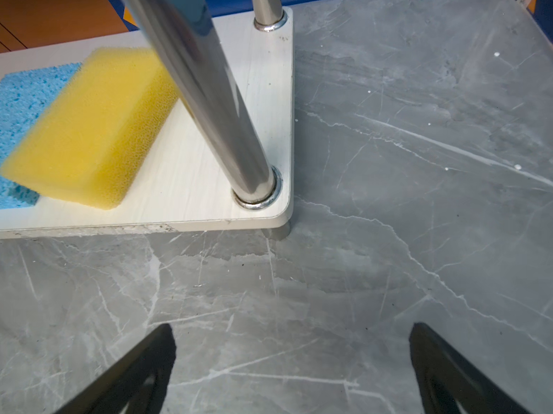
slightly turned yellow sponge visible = Yes
